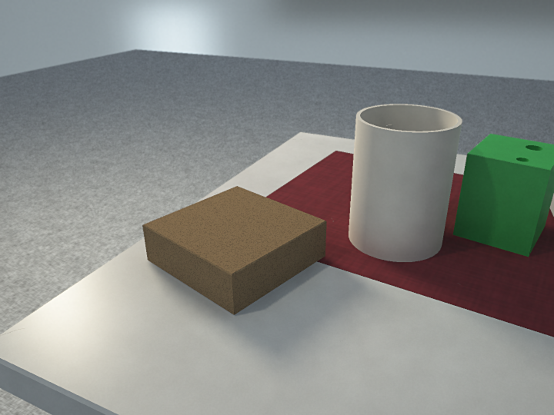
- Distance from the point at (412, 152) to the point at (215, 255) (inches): 6
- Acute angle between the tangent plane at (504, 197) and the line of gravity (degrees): 0
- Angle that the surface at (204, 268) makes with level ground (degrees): 90
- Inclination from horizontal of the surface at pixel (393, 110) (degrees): 90
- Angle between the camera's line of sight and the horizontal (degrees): 26
